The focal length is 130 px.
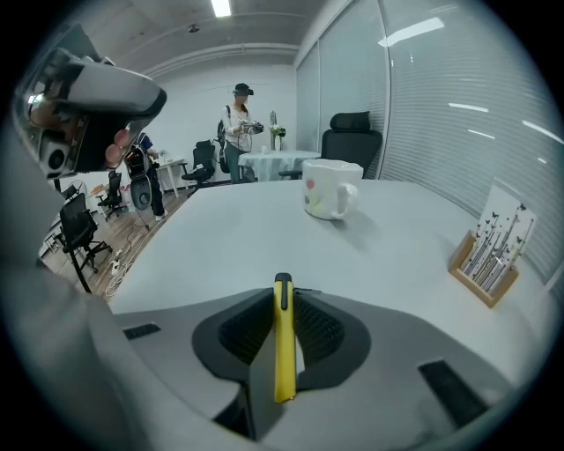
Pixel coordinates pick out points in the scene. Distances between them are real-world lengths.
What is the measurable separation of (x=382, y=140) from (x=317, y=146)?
1.138 metres

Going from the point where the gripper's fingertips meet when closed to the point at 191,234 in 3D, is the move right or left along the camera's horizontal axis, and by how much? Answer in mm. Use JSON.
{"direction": "left", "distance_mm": 141}

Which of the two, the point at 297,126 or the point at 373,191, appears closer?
the point at 373,191

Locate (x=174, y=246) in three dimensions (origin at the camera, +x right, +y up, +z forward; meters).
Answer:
(-0.162, -0.035, 0.168)

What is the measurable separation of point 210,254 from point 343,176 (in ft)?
0.688

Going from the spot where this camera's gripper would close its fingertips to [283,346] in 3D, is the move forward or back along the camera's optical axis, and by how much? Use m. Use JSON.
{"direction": "back", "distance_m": 0.031}

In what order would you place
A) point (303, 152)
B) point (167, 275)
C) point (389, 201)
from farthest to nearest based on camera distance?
1. point (303, 152)
2. point (389, 201)
3. point (167, 275)

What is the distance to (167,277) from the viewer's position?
124 millimetres

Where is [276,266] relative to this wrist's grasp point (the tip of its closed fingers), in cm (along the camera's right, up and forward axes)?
(0.0, 0.4, 3.9)

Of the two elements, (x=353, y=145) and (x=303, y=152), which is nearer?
(x=353, y=145)

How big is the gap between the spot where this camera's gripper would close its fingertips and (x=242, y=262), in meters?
0.059

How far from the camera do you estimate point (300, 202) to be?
291 mm

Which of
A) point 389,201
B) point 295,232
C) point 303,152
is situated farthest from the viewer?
point 303,152

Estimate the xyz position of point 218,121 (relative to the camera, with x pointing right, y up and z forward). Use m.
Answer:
(-1.322, 2.118, 2.239)

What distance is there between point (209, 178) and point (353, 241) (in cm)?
293.1

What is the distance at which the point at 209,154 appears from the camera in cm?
239.4

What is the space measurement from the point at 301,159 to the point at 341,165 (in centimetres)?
101.5

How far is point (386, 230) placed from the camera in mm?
197

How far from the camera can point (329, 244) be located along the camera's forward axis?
17.5cm

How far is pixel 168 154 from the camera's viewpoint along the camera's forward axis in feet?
7.663

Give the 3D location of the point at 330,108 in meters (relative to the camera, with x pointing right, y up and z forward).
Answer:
(0.546, 1.279, 1.168)

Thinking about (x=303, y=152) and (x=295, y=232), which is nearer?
(x=295, y=232)

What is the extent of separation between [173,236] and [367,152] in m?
1.099

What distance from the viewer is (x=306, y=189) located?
0.730 feet

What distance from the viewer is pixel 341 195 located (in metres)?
0.178

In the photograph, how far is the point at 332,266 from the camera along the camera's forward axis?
0.143m

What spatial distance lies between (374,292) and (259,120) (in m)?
3.128
